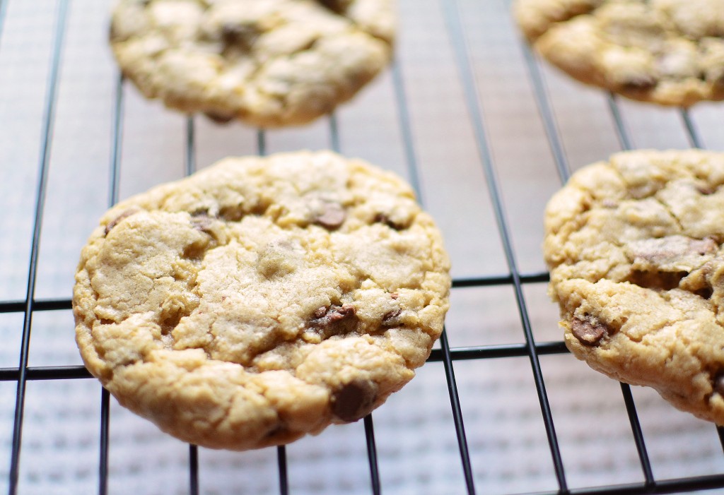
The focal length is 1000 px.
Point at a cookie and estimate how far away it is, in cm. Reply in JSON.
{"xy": [261, 296], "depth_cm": 20.8}
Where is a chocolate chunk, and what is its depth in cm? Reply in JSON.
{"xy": [334, 320], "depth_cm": 20.6}
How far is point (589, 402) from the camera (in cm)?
26.8
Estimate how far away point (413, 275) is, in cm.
21.5
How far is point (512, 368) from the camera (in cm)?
27.2
